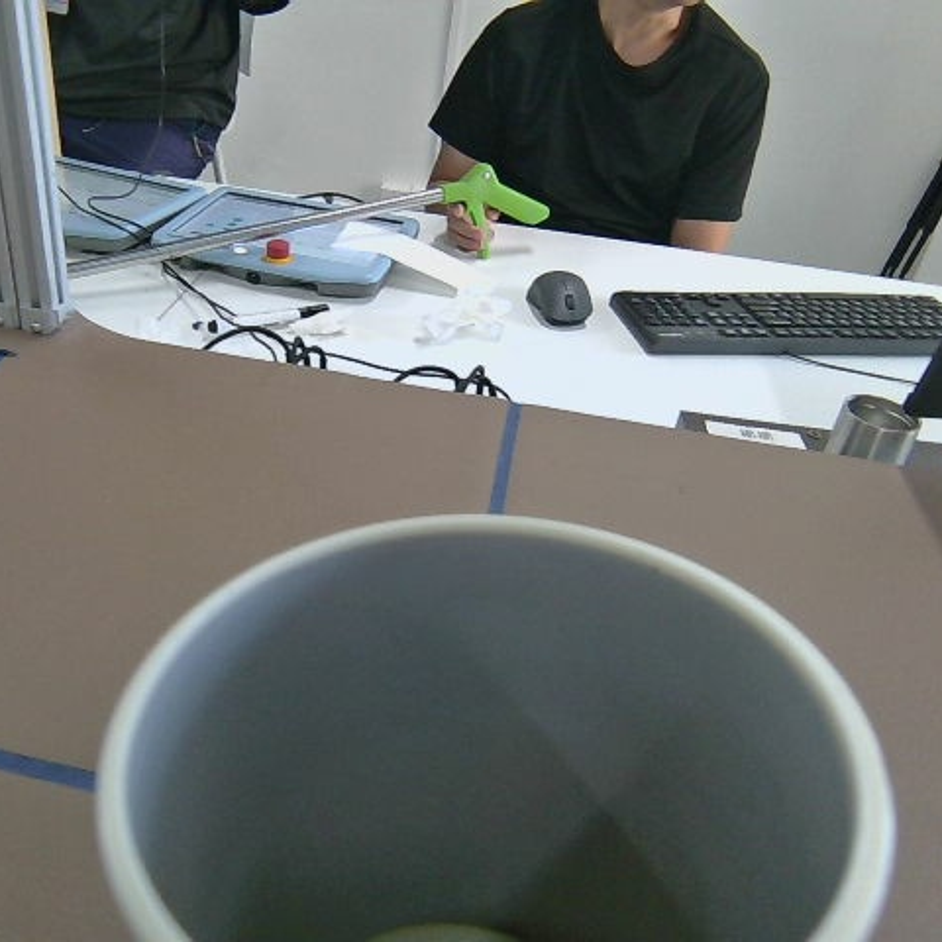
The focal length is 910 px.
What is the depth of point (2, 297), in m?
0.72
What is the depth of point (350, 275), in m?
1.06
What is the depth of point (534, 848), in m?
0.15
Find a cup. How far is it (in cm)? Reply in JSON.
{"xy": [432, 727], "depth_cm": 14.4}
